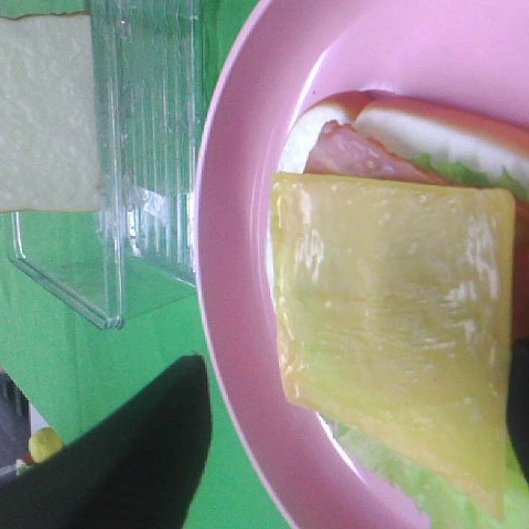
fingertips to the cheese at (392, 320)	2.7 cm.
